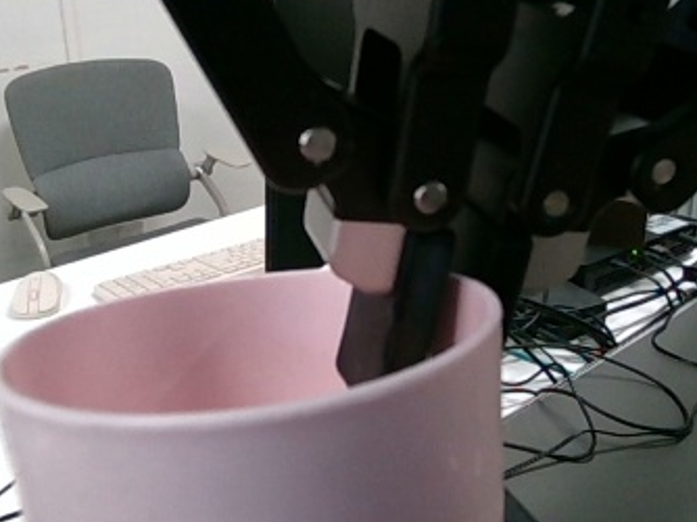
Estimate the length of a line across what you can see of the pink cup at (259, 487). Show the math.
Real size ≈ 6.1 cm
Edges: (19, 487), (501, 487)
Size in the image = 501 − 19 = 482 px
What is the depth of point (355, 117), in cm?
11.4
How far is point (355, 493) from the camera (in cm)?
8.8
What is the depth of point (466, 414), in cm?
9.9
